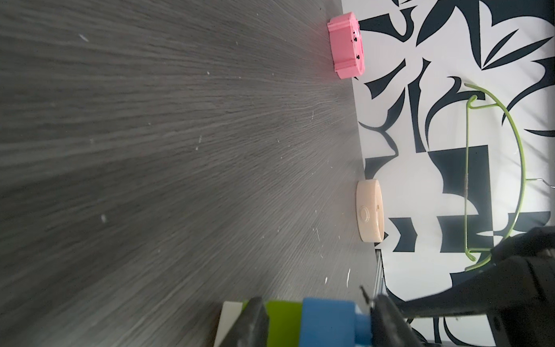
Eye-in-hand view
### What's the z-distance of the point at (518,309) from the camera? Reply in plain English.
The point at (518,309) is at a depth of 12.6 cm.

### Report the depth value at the point at (370,162). Reply in plain English.
From where the picture was taken, the point at (370,162) is about 70.1 cm away.

### What depth does the camera see the point at (151,66) at? Reply in plain English.
Seen from the camera, the point at (151,66) lies at a depth of 13.1 cm.

### Depth estimate for the point at (28,336), please. Reply in plain English.
The camera is separated from the point at (28,336) by 9.0 cm.

### what is distance of the point at (106,240) to the camera
Reply in plain English.
The depth of the point at (106,240) is 10.9 cm.

